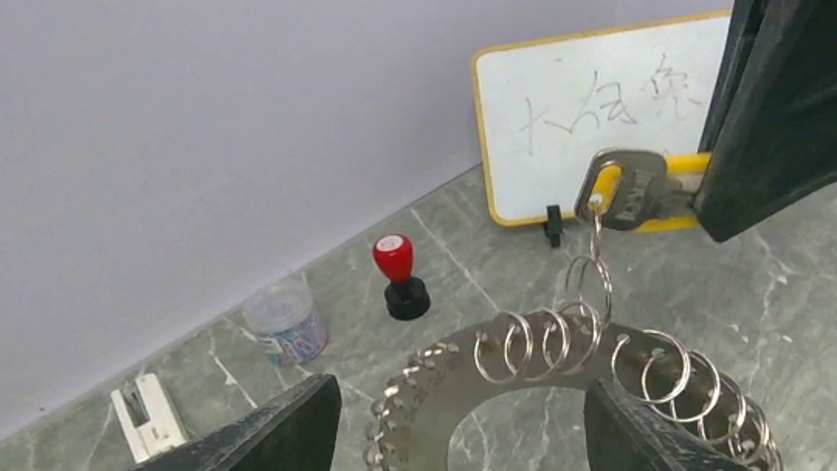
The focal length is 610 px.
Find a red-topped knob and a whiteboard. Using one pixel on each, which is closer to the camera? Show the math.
Red-topped knob: pixel (391, 253), depth ≈ 52.5 cm
Whiteboard: pixel (560, 99), depth ≈ 64.3 cm
Depths: 52.5 < 64.3
Closer: red-topped knob
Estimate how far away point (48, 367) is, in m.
0.555
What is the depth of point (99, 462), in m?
0.494
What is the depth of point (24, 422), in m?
0.561
